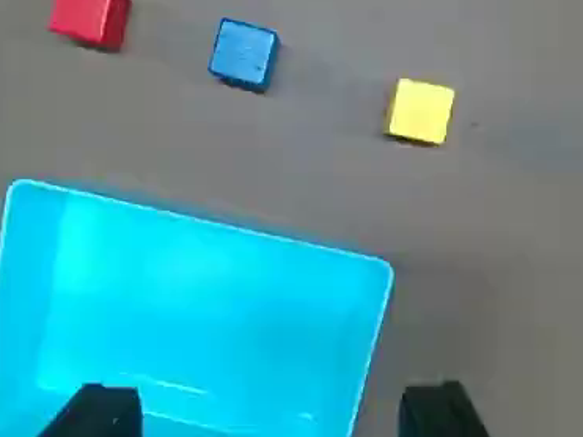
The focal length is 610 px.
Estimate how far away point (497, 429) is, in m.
0.616
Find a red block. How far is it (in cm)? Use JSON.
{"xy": [90, 13], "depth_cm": 52.0}
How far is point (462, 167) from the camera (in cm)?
58.2
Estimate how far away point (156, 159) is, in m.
0.584
